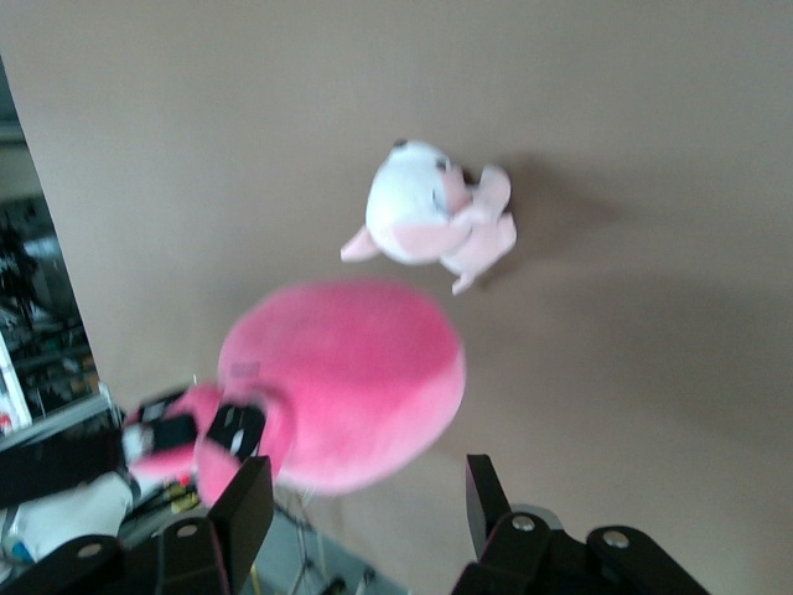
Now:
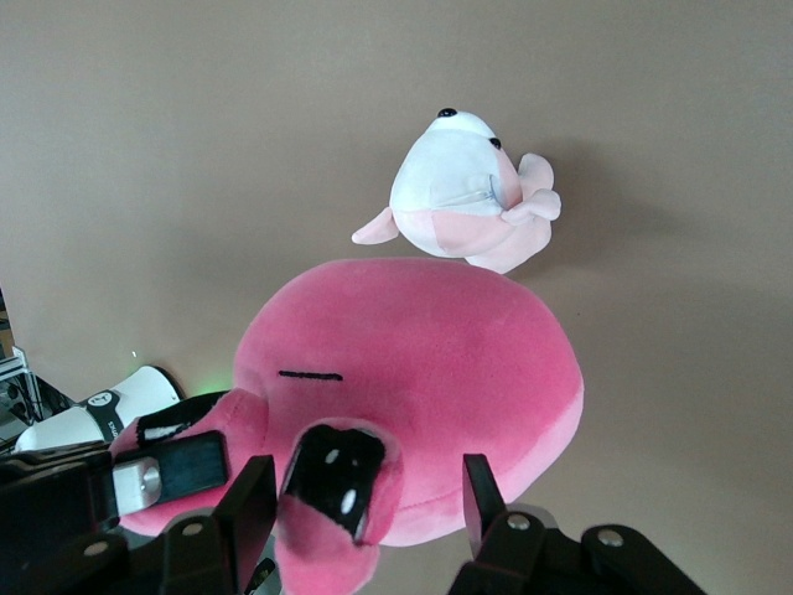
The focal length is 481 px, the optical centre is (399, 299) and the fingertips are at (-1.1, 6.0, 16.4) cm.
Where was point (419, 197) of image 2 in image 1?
[383, 216]
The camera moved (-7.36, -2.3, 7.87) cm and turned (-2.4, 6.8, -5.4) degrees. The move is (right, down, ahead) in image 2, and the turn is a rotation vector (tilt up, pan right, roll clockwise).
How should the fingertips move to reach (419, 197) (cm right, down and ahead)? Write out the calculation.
In image 1: (383, 216)
Lens distortion: small
Corrected for the turn = (383, 216) rotated by (2.4, -6.8, 5.4) degrees = (334, 190)
Shift in x = 334 - 419 = -85 px
Pixels from centre = 334 - 399 = -65 px
Depth = (focal length * move right - pixels from centre * move ahead) / shift = (481 * (-7.36) - (-65) * 7.87) / (-85) = (-3540.16 - (-511.55)) / (-85) = -3028.61 / (-85) = 35.6 cm
Right of the camera = (x - centre x) * depth / focal length = (419 - 399) * 35.6 / 481 = 1.5 cm
Down from the camera = (y - centre y) * depth / focal length = (197 - 299) * 35.6 / 481 = -7.5 cm
From the fingertips = (right, down, depth) - fingertips = (1.5, -7.5, 35.6) - (-1.1, 6.0, 16.4) = (2.6, -13.5, 19.2) cm
Would closing now pinch that exact spot? no
